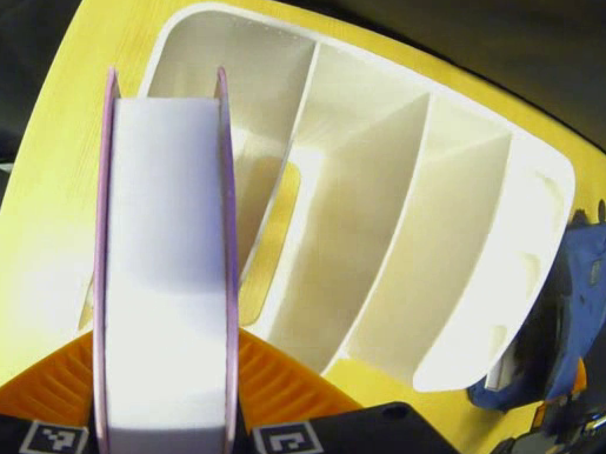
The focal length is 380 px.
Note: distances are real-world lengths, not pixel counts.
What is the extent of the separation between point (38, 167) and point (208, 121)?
0.260 m

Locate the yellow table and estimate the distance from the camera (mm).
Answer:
[51,215], 280 mm

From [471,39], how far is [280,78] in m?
0.266

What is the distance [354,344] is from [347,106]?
24.2 cm

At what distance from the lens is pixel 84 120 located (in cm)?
29.0

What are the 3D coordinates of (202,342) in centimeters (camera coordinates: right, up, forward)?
(-2.7, -3.9, 10.3)

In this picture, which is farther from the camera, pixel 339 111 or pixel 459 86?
pixel 459 86

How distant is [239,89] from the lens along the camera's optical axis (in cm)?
25.7

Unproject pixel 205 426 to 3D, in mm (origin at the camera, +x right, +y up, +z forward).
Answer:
(-22, -68, 95)

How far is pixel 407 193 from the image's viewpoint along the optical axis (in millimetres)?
239

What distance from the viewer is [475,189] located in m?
0.268

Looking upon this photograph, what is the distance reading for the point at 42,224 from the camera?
0.277 metres

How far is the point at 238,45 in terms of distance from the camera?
0.651 ft

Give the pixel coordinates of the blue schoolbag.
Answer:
[586, 274]

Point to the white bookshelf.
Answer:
(404, 215)

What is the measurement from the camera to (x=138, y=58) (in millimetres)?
304

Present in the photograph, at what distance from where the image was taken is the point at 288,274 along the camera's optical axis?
0.375 metres

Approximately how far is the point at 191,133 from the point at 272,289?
10.95 inches

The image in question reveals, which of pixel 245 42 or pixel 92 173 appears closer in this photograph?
pixel 245 42

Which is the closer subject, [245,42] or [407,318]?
[245,42]

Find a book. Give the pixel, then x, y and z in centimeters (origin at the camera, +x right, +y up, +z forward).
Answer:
[165, 298], at (-3.9, -2.4, 10.3)
